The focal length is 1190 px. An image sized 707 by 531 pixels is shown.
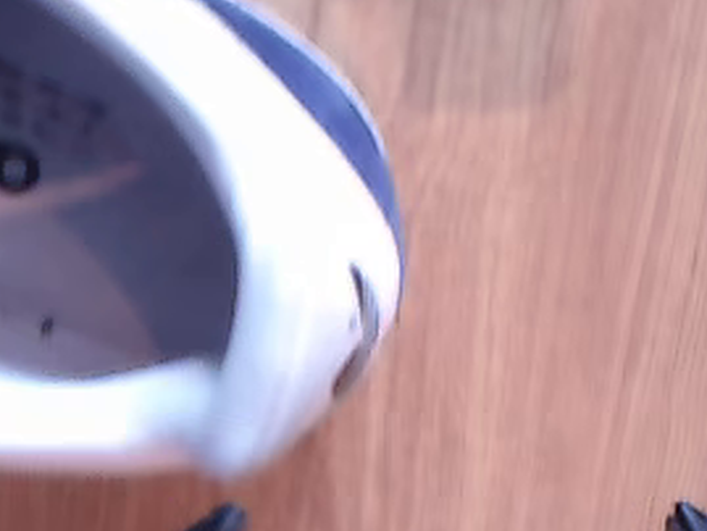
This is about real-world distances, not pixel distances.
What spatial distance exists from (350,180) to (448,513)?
11.0 centimetres

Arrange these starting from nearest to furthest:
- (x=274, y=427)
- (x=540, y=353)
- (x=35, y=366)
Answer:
(x=274, y=427) → (x=35, y=366) → (x=540, y=353)

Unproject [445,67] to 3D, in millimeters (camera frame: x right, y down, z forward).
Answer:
(18, -40, 237)

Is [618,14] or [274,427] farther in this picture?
[618,14]

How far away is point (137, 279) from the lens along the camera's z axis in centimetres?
22.1

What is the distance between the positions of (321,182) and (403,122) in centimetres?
8.3

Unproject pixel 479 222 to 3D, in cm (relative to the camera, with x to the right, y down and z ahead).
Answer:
(2.6, -0.9, 24.2)

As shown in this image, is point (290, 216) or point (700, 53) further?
point (700, 53)

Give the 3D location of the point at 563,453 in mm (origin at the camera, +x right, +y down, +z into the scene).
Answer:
(45, 40, 251)

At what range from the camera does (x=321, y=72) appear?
0.189 m

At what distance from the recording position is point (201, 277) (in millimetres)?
221

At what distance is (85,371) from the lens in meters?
0.213

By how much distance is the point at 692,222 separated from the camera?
242mm

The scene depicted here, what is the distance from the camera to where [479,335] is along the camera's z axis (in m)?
0.247

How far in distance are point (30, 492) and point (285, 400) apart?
0.129 meters

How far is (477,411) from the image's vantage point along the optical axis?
0.250 metres

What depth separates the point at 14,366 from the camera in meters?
0.201

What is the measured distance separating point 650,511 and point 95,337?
122 millimetres

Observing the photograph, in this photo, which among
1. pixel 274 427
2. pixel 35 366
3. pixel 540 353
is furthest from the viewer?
pixel 540 353

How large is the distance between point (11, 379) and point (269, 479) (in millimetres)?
82

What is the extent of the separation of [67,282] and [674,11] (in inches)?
5.02

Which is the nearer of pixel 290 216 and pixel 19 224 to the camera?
pixel 290 216

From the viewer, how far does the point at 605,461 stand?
0.824 feet
